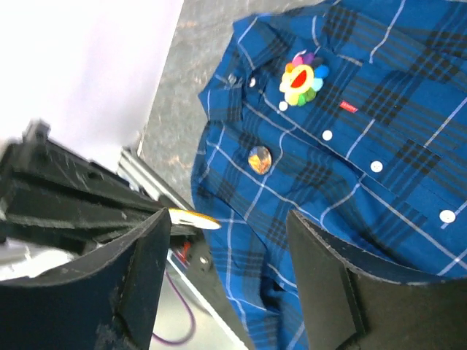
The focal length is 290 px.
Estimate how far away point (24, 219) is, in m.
0.174
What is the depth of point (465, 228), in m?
0.280
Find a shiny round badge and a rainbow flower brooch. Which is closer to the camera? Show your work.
Shiny round badge: at (257, 159), depth ≈ 45.1 cm
Rainbow flower brooch: at (302, 76), depth ≈ 38.9 cm
Comparison: 38.9 < 45.1
Closer to the camera: rainbow flower brooch
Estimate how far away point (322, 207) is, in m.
0.362
